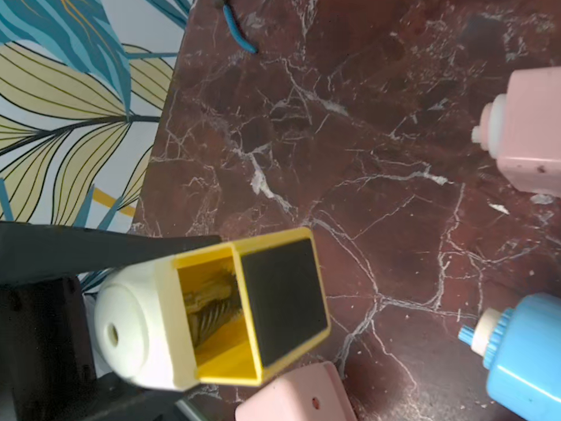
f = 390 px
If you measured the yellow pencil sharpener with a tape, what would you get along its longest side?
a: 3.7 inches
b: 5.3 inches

a

